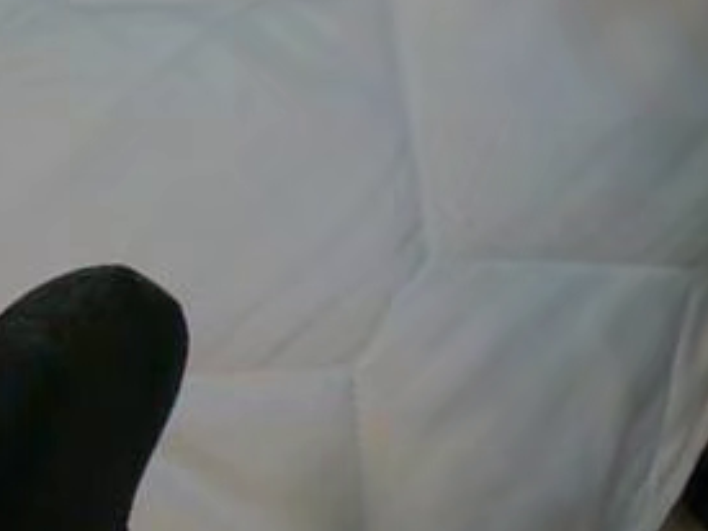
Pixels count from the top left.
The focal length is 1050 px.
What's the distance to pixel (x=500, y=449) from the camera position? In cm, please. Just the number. 27.2
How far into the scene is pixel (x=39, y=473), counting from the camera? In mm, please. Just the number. 74
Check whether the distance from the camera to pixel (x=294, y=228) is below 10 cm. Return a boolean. False
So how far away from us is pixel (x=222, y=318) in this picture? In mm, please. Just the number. 267
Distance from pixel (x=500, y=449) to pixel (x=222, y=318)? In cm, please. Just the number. 7.8
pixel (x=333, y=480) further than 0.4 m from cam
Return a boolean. False
